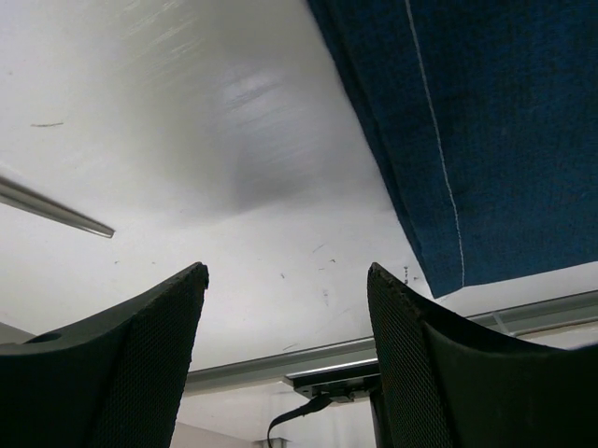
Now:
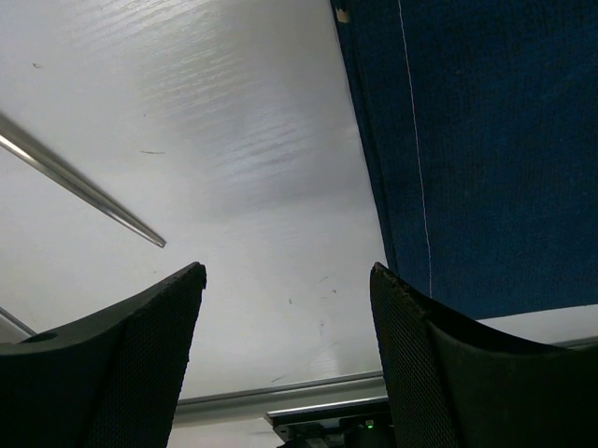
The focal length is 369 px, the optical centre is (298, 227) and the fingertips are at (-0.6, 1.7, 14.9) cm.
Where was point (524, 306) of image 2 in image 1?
[588, 256]
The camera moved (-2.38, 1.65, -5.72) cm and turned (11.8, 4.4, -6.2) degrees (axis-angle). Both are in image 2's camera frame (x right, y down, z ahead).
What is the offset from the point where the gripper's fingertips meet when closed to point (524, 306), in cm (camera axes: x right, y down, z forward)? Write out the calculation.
In image 1: (588, 256)
Lens distortion: small
Without the rotation = (588, 256) rotated by (-11.8, -4.4, 6.2) degrees = (548, 361)
Disparity in y = 361 - 306 = 55 px
Pixels from centre = 361 - 227 = 134 px
Depth = (focal length · move down - pixels from centre · move ahead) / disparity = (369 · 1.65 - 134 · (-5.72)) / 55 = (608.85 - (-766.48)) / 55 = 1375.33 / 55 = 25.0 cm
Right of the camera ≈ 15.5 cm
Down from the camera ≈ 5.5 cm
Offset = (right, down, depth) - fingertips = (15.5, 5.5, 25.0) - (-0.6, 1.7, 14.9) = (16.1, 3.8, 10.1) cm
Between the fingers? no
